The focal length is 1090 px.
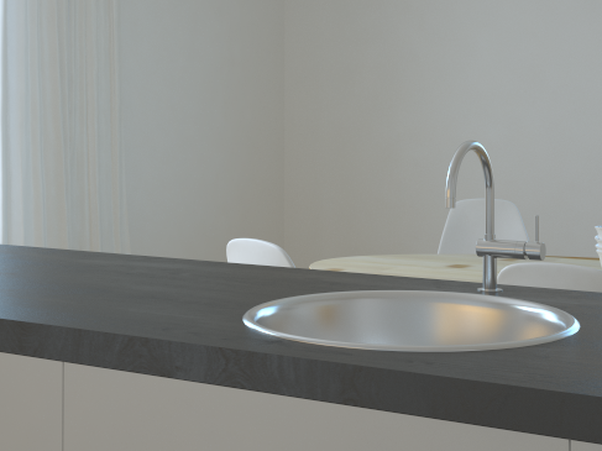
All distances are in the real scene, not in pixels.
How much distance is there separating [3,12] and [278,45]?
79.1 inches

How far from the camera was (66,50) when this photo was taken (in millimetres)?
4238

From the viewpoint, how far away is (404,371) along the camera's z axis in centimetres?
106

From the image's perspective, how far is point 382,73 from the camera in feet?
18.0

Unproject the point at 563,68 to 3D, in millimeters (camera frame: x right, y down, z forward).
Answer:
(1209, -723, 5001)

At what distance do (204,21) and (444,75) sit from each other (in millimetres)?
1198

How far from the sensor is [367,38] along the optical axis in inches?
217

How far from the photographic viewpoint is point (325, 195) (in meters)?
5.72

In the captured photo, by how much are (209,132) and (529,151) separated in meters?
1.52

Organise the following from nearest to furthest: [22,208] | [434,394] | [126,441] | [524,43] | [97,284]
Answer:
1. [434,394]
2. [126,441]
3. [97,284]
4. [22,208]
5. [524,43]

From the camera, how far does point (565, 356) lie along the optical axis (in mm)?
1131

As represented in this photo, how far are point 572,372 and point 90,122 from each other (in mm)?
3575

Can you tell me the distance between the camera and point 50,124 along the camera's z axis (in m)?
4.19

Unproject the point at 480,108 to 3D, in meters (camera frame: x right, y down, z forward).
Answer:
(0.86, -0.56, 5.23)

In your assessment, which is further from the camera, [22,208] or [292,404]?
[22,208]

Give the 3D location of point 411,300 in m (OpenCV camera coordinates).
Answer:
(0.15, 0.10, 1.54)

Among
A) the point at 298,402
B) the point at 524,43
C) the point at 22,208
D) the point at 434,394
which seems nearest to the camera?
the point at 434,394

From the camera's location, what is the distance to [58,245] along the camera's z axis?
4234 mm

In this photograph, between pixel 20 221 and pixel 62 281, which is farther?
pixel 20 221

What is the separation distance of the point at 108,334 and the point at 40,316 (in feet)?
0.47

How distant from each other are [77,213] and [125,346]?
3224 millimetres

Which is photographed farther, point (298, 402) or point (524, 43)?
point (524, 43)

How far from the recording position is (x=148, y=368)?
123 centimetres
